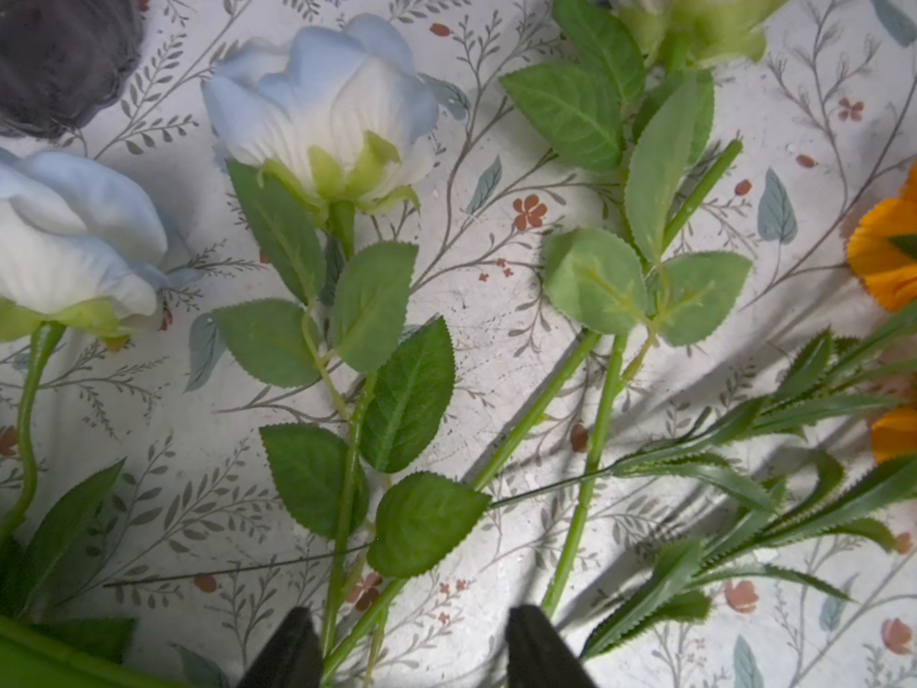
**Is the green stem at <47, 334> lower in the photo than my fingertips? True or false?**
False.

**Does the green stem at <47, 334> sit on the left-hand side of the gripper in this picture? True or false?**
True

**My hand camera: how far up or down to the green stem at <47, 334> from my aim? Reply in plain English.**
For the arm to point straight at the green stem at <47, 334>, its up/down shift in the gripper's own frame is 3.2 cm up.

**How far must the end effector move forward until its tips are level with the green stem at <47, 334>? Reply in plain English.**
Measured along the approach axis, the fingertips are short of the green stem at <47, 334> by 8.6 cm.

